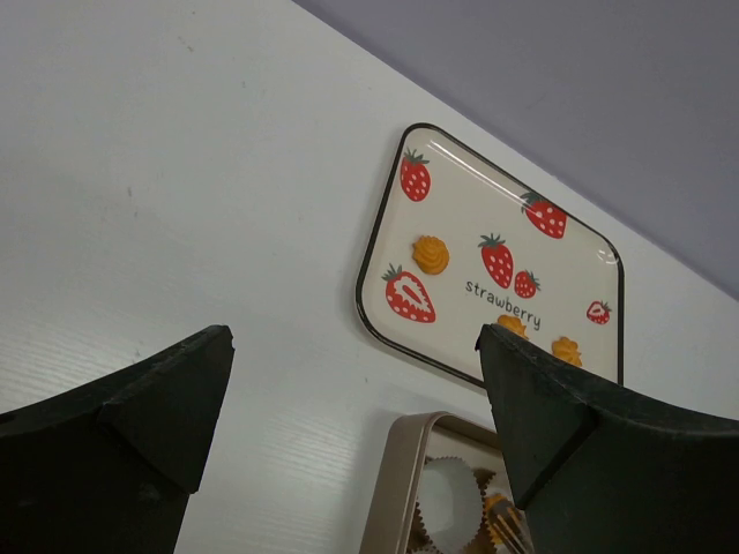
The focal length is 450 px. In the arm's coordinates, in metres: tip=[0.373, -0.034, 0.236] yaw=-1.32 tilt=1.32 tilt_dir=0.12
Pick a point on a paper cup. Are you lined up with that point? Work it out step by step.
Paper cup: at (450, 499)
Going straight down, the gripper lands at: (225, 410)
Gap right in the image ≈ 0.190 m
Gap up in the image ≈ -0.063 m
Image right, in the arm's axes = (cos(yaw), sin(yaw)) = (cos(-1.32), sin(-1.32)) = (0.248, -0.969)
Image up, in the arm's axes = (-sin(yaw), cos(yaw)) = (0.969, 0.248)
Move = gap right * image right + gap up * image up = 0.190 * (0.248, -0.969) + (-0.063) * (0.969, 0.248) = (-0.014, -0.200) m
Goal = tip + move = (0.373, -0.034) + (-0.014, -0.200) = (0.359, -0.234) m
Distance to move = sqrt((-0.014)^2 + (-0.200)^2) = 0.200 m
Lined up (within 0.02 m)? 0.200 >= 0.02, so no
